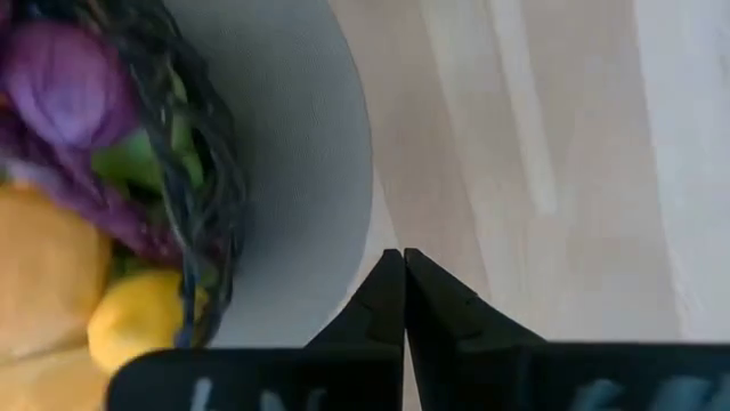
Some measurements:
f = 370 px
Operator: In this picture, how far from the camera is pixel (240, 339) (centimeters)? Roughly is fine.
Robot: Roughly 29cm from the viewpoint.
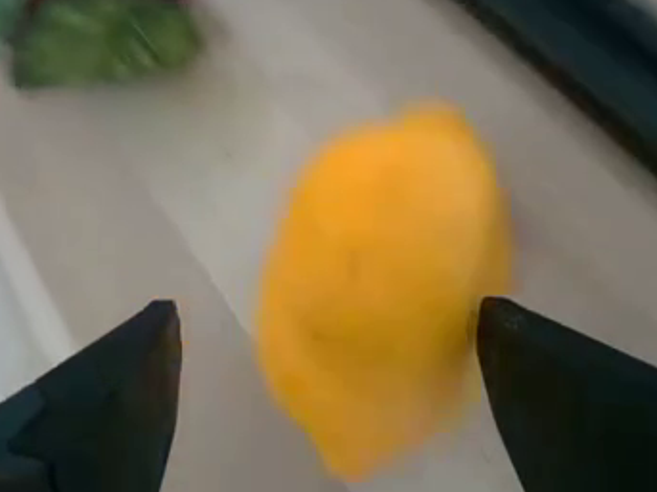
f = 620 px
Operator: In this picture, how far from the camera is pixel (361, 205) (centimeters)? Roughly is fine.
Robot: Roughly 13cm from the viewpoint.
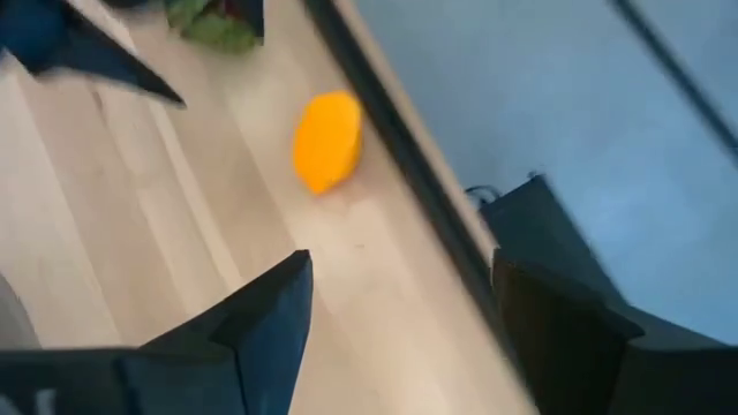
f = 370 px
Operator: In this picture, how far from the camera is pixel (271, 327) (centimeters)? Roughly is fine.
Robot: Roughly 7cm from the viewpoint.
